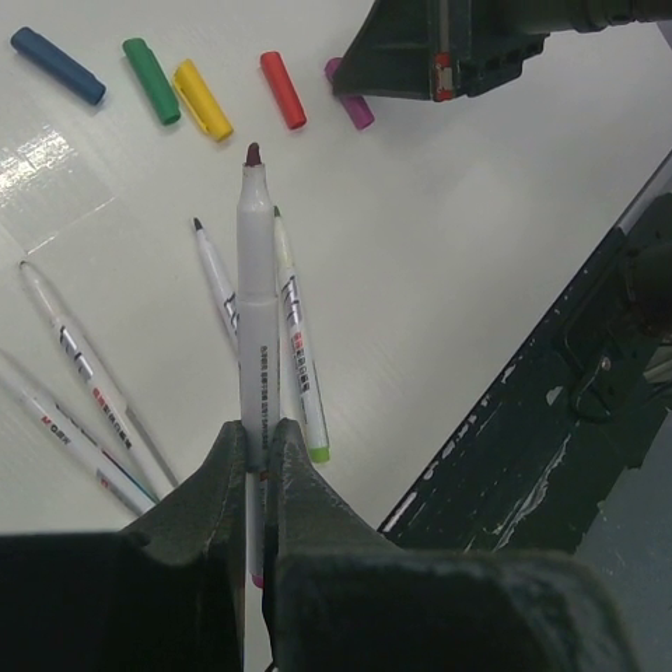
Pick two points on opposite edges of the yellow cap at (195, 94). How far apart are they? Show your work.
Physical size ≈ 4.1 cm
Endpoints: (179, 68), (222, 139)
Size in the image = √((222 - 179)² + (139 - 68)²) = 83 px
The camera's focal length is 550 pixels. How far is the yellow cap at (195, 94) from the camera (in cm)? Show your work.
Distance from the camera = focal length · physical size / size in the image = 550 · 4.1 / 83 = 27.2 cm
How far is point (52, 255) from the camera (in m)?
0.24
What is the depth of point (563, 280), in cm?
38.4
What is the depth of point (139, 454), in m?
0.23
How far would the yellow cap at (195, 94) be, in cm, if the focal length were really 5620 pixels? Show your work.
Distance from the camera = focal length · physical size / size in the image = 5620 · 4.1 / 83 = 277.6 cm
